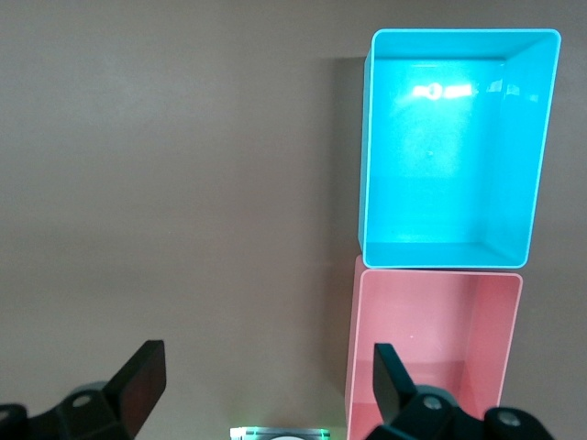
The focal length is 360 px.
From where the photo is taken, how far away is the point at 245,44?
0.544 m

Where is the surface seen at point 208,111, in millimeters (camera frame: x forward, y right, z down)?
(567, -139, -176)

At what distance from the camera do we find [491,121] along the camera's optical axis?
56.9 centimetres

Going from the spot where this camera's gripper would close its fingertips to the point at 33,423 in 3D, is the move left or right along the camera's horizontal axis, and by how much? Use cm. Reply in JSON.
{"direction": "left", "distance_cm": 6.6}

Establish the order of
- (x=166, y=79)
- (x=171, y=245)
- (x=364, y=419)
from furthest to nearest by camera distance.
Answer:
(x=364, y=419)
(x=171, y=245)
(x=166, y=79)

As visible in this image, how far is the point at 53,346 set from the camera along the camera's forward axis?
2.170 ft

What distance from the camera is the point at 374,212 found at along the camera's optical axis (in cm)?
60.4

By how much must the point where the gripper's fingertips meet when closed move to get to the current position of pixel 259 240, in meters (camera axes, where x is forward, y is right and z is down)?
(0.449, -0.052, -0.027)

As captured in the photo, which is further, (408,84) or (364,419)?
(364,419)

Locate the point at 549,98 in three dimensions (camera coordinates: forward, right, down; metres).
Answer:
(0.463, 0.335, -0.162)

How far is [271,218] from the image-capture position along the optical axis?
23.81 inches

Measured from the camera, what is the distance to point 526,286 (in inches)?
24.73

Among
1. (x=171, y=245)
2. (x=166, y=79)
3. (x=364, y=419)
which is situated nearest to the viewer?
(x=166, y=79)

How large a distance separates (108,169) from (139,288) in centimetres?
21.5

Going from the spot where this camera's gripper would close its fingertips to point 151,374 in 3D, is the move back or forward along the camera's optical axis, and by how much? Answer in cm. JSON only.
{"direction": "back", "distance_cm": 2.8}

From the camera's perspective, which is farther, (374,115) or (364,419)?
(364,419)

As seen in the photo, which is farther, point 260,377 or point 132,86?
point 260,377

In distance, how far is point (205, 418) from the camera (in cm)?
69.5

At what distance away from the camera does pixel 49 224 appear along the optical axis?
609 millimetres

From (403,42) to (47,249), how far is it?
66.9cm

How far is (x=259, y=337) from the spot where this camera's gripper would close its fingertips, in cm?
51.8

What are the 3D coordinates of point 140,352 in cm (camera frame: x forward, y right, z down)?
(13.6, -6.0, 5.1)

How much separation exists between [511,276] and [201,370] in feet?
1.851

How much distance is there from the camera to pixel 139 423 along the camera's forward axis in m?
0.127

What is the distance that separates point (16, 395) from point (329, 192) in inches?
28.26

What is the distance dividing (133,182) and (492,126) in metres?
0.597

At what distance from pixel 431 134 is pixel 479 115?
3.18 inches
